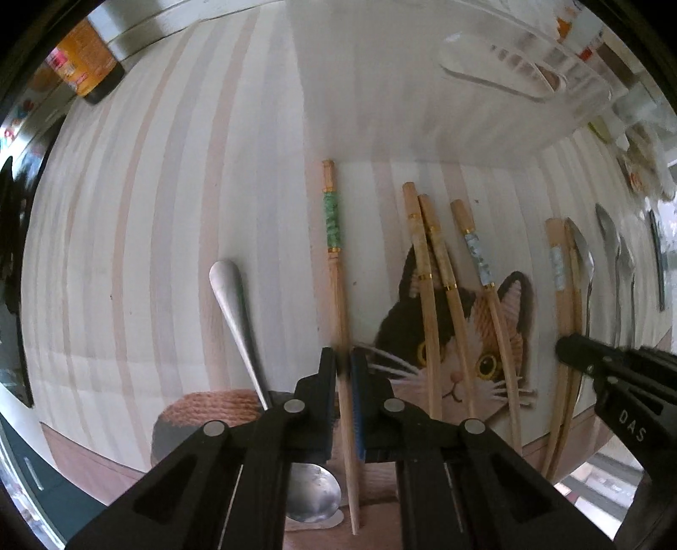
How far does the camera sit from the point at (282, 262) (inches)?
The distance from the camera to the point at (282, 262) is 5.1 in.
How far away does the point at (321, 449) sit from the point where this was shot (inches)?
From the viewpoint of this photo, the point at (321, 449) is 2.5 in away.
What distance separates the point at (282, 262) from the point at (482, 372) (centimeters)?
Between the point at (282, 262) and the point at (482, 372), the distance is 12.5 cm.
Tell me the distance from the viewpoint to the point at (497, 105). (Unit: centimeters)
The estimated depth of the point at (497, 105) from the camera is 8.2 cm.
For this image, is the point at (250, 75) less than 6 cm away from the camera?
No.
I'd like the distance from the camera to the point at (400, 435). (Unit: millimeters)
Along the camera's viewing axis, the point at (400, 435) is 65 mm out.
